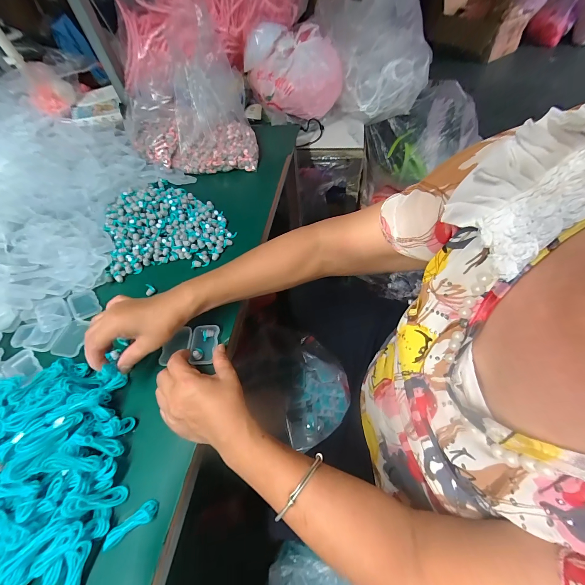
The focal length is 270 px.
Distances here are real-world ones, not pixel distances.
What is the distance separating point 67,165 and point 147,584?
72.0cm

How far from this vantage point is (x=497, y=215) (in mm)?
202

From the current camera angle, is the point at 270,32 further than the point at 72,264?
Yes

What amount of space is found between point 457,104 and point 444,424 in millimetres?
902

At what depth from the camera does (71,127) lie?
0.686 meters

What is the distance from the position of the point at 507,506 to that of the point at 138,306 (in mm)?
366

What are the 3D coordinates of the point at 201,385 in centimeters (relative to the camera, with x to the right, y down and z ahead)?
(-9.9, 10.1, 28.9)

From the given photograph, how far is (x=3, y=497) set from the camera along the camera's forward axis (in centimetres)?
26.2

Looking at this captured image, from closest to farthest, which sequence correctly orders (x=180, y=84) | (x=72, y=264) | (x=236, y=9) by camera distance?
1. (x=72, y=264)
2. (x=180, y=84)
3. (x=236, y=9)

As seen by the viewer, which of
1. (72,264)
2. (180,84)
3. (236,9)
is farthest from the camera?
(236,9)

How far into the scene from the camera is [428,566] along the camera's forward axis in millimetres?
196

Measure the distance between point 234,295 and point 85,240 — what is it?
1.056 ft

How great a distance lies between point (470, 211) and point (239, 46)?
84.4cm

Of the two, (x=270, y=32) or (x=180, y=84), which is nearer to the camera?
(x=180, y=84)

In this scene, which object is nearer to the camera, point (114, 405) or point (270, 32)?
point (114, 405)

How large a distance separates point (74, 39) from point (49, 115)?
4.493 ft

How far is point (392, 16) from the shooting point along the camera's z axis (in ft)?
2.231

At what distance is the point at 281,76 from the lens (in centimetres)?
68.2

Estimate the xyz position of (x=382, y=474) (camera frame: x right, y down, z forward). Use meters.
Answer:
(0.128, 0.259, 0.377)

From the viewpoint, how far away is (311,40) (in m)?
0.678

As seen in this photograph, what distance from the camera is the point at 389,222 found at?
0.277 meters

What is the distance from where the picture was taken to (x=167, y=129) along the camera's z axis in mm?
607

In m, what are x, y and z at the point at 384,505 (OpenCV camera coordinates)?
(0.084, 0.193, 0.241)
